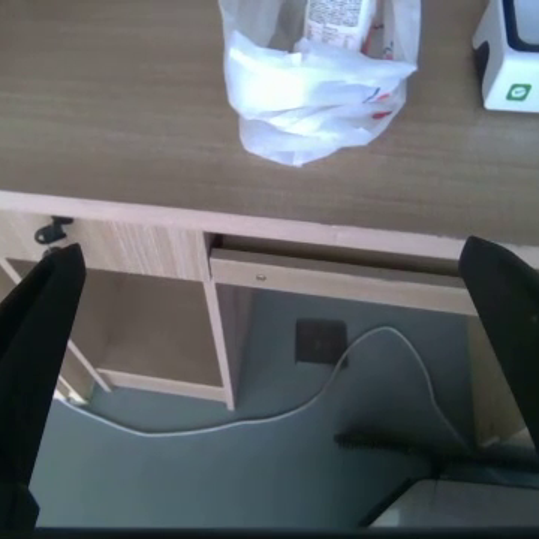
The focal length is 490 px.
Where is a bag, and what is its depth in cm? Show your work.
Pixel: (316, 96)
Opposite edges: (226, 83), (404, 83)
Apparent size = 404 - 226 = 178 px
Physical size ≈ 14.6 cm
Depth = focal length · physical size / apparent size = 490 · 14.6 / 178 = 40.2 cm
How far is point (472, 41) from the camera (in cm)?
51.0
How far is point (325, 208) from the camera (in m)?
0.41
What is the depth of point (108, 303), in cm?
94.5
